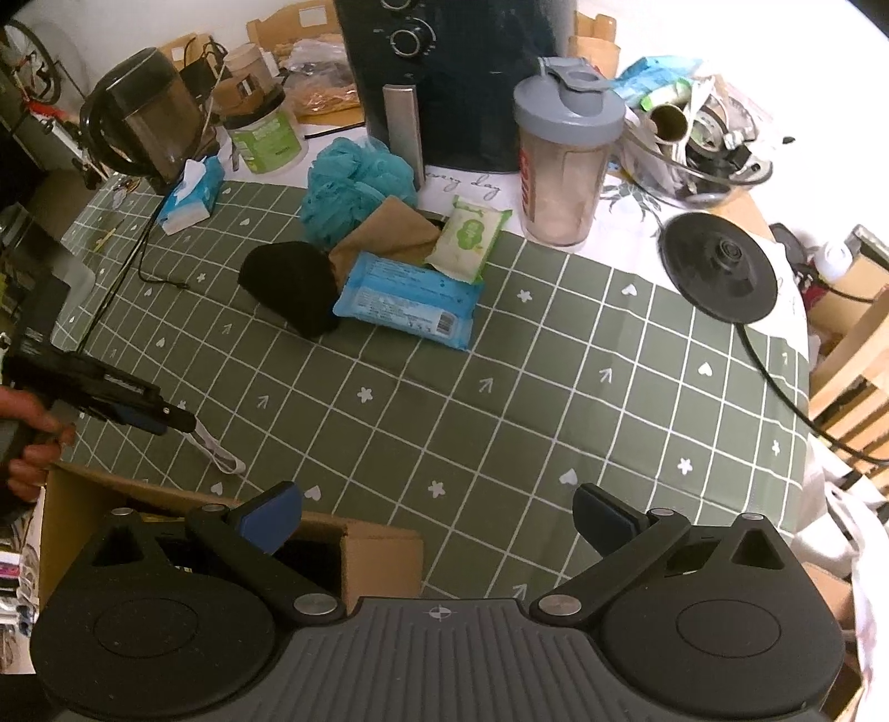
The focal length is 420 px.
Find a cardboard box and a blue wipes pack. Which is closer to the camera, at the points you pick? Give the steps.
Cardboard box: at (368, 560), depth ≈ 17.5 cm
Blue wipes pack: at (421, 301), depth ≈ 36.5 cm
Comparison: 17.5 < 36.5
Answer: cardboard box
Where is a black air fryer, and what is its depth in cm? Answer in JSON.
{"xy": [464, 54], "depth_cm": 29.1}
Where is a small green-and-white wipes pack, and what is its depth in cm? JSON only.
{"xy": [473, 226], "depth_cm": 38.5}
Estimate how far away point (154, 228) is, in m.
0.510
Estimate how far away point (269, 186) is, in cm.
49.2
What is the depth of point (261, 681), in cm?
4.0
